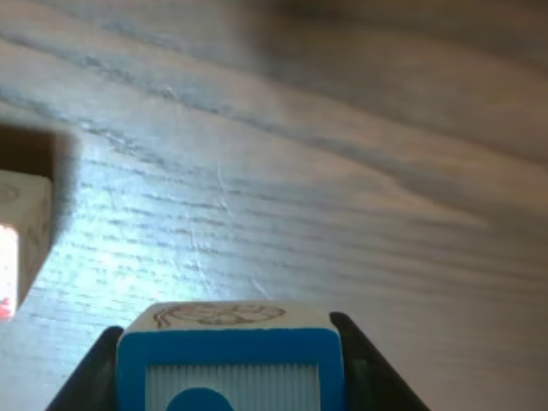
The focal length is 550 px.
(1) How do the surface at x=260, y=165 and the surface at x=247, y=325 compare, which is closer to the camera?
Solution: the surface at x=247, y=325
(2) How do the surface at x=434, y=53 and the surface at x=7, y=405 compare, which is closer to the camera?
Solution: the surface at x=434, y=53
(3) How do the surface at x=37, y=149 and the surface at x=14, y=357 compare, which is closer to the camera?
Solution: the surface at x=37, y=149
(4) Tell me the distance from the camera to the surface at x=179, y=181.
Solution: roughly 16.2 centimetres
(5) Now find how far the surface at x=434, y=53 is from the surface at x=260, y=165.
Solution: roughly 5.7 centimetres
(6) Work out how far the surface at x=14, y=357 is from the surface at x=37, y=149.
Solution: roughly 8.2 centimetres
